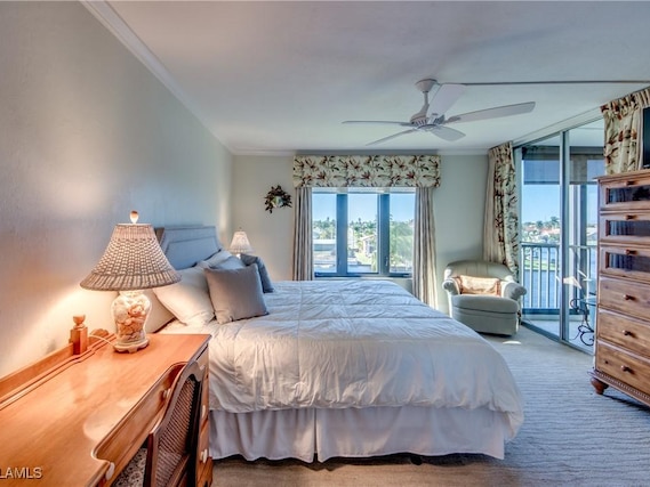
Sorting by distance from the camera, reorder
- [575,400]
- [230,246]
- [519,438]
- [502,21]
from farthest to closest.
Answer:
[230,246], [575,400], [519,438], [502,21]

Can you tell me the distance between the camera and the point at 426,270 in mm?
4707

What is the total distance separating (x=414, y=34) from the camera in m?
1.86

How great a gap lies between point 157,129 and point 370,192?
129 inches

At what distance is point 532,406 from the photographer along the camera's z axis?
2.48 metres

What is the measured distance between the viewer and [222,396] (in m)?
1.79

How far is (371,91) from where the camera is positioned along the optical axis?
2673 mm

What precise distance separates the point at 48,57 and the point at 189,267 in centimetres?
163

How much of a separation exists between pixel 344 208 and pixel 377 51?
3023mm

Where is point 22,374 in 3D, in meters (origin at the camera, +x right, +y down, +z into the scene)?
(-1.04, 0.45, 1.11)

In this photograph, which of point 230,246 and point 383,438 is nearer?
point 383,438

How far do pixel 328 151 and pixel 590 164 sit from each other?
130 inches

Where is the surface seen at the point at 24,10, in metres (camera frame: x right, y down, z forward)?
(-1.11, -0.86, 1.20)

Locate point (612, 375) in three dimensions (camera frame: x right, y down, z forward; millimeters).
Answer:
(2232, 1027, 2445)

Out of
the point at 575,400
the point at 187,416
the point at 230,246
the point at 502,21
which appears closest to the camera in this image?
the point at 187,416

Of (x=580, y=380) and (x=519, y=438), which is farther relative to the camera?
(x=580, y=380)

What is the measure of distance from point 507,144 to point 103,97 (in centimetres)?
457

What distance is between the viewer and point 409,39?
1905 mm

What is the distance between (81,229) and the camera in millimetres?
1524

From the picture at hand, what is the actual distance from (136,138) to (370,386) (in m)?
2.04

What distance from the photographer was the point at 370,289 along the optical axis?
3.13 m

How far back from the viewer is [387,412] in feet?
6.05

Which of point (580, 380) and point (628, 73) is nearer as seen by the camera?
point (628, 73)
